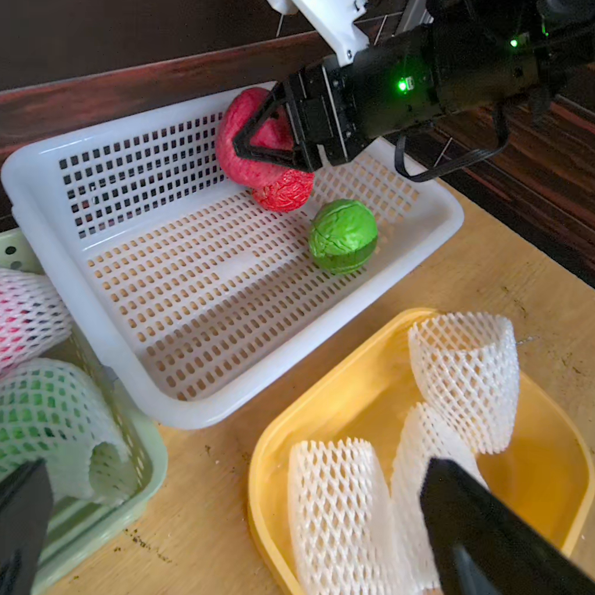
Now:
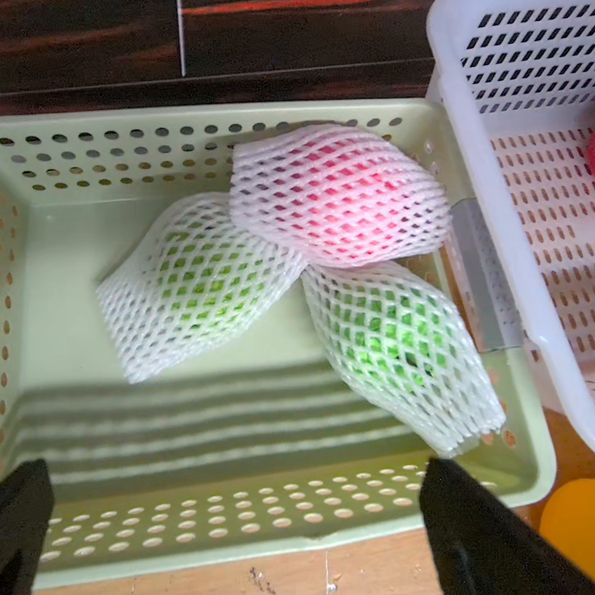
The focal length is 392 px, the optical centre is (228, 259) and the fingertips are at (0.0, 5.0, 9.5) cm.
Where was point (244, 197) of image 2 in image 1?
out of view
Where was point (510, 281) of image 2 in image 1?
[89, 342]
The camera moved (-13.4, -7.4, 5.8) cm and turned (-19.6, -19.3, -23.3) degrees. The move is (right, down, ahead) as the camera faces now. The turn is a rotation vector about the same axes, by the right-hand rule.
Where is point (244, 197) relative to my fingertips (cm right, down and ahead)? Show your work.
Match in image 1: out of view, so can't triangulate
Depth by eye ≈ 21.2 cm
Right of the camera ≈ 0.9 cm
Down from the camera ≈ -3.1 cm
From the fingertips = (right, down, depth) - fingertips = (0.9, -3.1, 21.2) - (0.0, 5.0, 9.5) = (0.9, -8.1, 11.7) cm
Between the fingers? no
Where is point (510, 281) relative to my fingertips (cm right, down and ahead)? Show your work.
Match in image 1: (89, 342)
Lens distortion: small
With the camera's turn undone = (89, 342) rotated by (19.6, 19.3, 23.3) degrees = (231, 175)
Disparity in x = 231 - 510 = -279 px
Pixels from centre = 231 - 228 = 3 px
Depth = (focal length · move right - pixels from centre · move ahead) / disparity = (392 · (-13.4) - 3 · 5.8) / (-279) = (-5252.8 - 17.4) / (-279) = -5270.2 / (-279) = 18.9 cm
Right of the camera = (x - centre x) · depth / focal length = (510 - 228) · 18.9 / 392 = 13.6 cm
Down from the camera = (y - centre y) · depth / focal length = (281 - 259) · 18.9 / 392 = 1.1 cm
From the fingertips = (right, down, depth) - fingertips = (13.6, 1.1, 18.9) - (0.0, 5.0, 9.5) = (13.6, -3.9, 9.4) cm
Between the fingers? no
